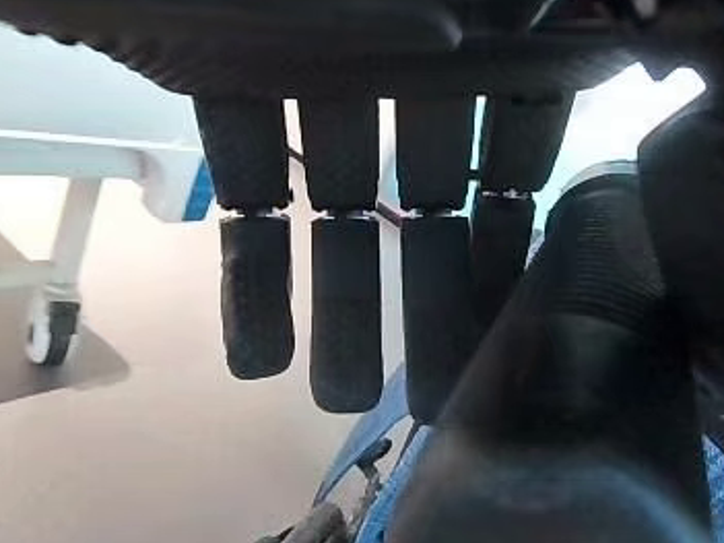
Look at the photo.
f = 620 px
camera range to the point at column 518, row 354 (inches): 2.3
measured distance the point at column 454, row 378 to the point at column 669, row 242 (inches): 2.4
range to the point at column 669, row 242 (inches): 2.5
